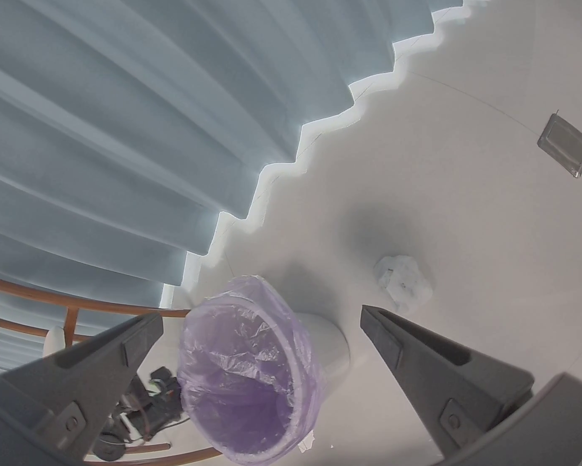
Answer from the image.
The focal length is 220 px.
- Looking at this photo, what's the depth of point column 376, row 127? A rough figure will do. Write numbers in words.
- Fifty-two centimetres
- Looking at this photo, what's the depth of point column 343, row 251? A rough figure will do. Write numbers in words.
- Forty-eight centimetres
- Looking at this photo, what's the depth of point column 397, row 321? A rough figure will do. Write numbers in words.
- Eight centimetres
